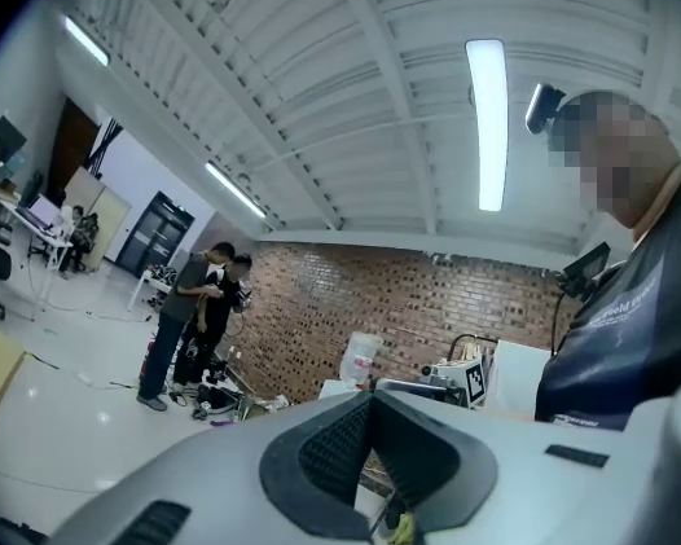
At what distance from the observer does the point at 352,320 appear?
217.8 cm

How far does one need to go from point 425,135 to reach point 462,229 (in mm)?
1197

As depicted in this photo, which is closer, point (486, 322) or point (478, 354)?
point (478, 354)

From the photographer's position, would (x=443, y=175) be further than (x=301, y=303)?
No

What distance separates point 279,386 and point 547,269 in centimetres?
332.8

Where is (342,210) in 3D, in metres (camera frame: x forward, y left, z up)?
(3.019, -0.018, 0.966)

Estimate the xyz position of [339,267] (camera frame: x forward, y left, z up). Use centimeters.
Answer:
(269.9, 1.0, 7.2)

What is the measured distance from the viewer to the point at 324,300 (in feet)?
8.31

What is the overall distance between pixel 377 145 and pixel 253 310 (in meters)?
2.96

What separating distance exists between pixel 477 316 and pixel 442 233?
44.11 inches

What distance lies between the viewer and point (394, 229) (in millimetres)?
2643

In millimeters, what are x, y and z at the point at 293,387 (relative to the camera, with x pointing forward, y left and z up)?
(2091, 595, -1342)

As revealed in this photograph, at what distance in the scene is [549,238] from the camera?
4.775 feet

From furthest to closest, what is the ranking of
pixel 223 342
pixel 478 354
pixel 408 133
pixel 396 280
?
pixel 223 342 > pixel 396 280 > pixel 408 133 > pixel 478 354

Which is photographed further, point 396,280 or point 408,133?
point 396,280

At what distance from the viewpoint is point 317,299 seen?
259.3 centimetres

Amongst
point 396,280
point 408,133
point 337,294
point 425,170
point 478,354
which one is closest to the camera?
point 478,354

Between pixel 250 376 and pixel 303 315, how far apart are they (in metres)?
1.20

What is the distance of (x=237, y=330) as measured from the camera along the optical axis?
10.274 ft

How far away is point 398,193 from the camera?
222.5cm

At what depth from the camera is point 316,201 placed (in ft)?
9.07

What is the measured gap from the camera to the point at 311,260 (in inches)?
120.91

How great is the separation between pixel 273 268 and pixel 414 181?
8.692 ft
